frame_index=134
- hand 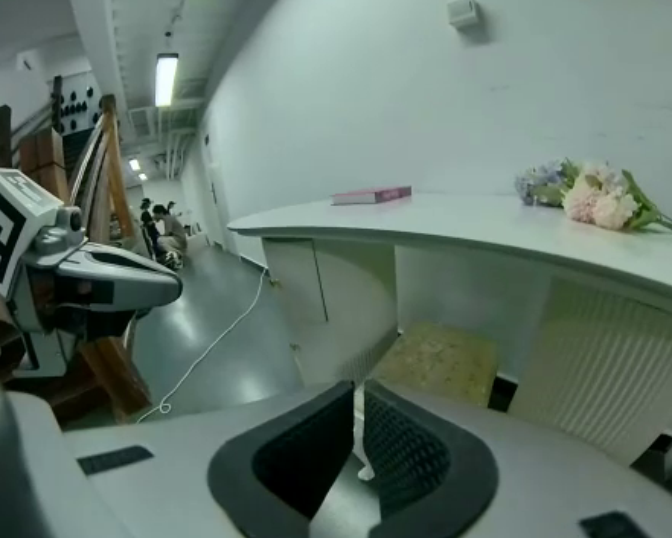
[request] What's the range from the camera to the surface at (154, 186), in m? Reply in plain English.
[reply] As far as I can tell, the surface at (154, 186) is 4.48 m from the camera.
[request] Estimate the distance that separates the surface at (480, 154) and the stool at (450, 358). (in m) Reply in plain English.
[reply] In the real scene, the surface at (480, 154) and the stool at (450, 358) are separated by 0.65 m, point to point.
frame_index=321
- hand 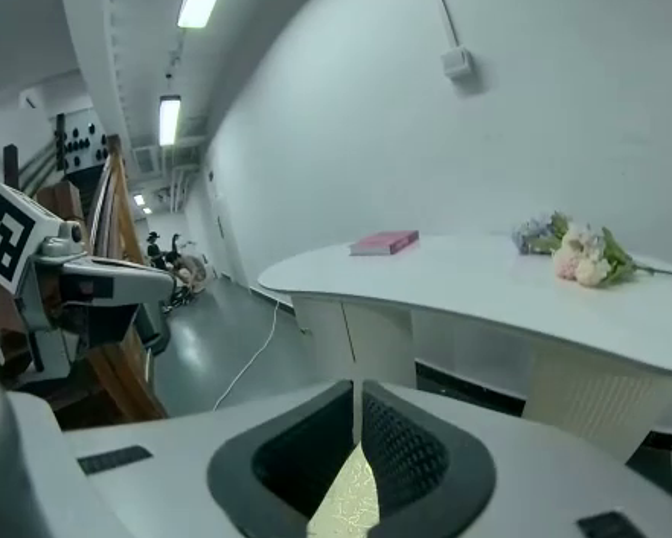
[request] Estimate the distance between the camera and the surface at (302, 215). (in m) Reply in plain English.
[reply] As far as I can tell, the surface at (302, 215) is 1.53 m from the camera.
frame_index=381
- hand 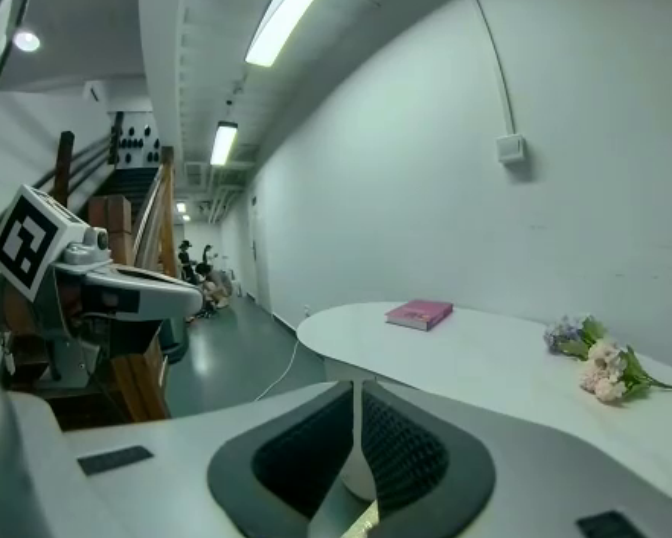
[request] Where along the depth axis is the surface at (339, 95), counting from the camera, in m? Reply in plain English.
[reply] The distance from the camera to the surface at (339, 95) comes out to 1.50 m.
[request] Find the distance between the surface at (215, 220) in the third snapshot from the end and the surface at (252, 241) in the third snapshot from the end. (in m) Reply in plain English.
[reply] The real-world distance between the surface at (215, 220) in the third snapshot from the end and the surface at (252, 241) in the third snapshot from the end is approximately 1.63 m.
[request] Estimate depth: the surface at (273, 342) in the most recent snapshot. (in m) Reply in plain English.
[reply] Seen from the camera, the surface at (273, 342) in the most recent snapshot lies at a depth of 2.70 m.
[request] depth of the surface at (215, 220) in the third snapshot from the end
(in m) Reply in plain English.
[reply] Measured from the camera, the surface at (215, 220) in the third snapshot from the end is 3.88 m away.
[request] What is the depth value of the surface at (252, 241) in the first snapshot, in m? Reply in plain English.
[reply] The surface at (252, 241) in the first snapshot has a depth from the camera of 2.80 m.
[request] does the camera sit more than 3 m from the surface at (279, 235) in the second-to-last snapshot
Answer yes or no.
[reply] no
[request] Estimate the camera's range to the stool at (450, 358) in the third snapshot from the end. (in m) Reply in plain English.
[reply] The distance from the camera to the stool at (450, 358) in the third snapshot from the end comes out to 0.48 m.
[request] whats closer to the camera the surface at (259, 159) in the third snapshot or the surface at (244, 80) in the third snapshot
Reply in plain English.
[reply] Comparing the surface at (259, 159) in the third snapshot with the surface at (244, 80) in the third snapshot, the nearer to the camera is the surface at (244, 80) in the third snapshot.
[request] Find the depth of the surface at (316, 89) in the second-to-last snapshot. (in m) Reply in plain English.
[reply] The depth of the surface at (316, 89) in the second-to-last snapshot is 1.10 m.
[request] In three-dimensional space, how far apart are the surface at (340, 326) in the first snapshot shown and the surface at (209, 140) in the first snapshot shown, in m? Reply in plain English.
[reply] As the crow flies, the surface at (340, 326) in the first snapshot shown to the surface at (209, 140) in the first snapshot shown is 3.80 m.
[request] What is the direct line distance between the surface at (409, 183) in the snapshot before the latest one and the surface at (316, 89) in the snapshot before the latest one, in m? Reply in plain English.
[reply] The straight-line distance between the surface at (409, 183) in the snapshot before the latest one and the surface at (316, 89) in the snapshot before the latest one is 0.81 m.
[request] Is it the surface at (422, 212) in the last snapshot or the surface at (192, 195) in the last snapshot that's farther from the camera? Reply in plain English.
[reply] Between the surface at (192, 195) in the last snapshot and the surface at (422, 212) in the last snapshot, the one that lies farther from the camera is the surface at (192, 195) in the last snapshot.
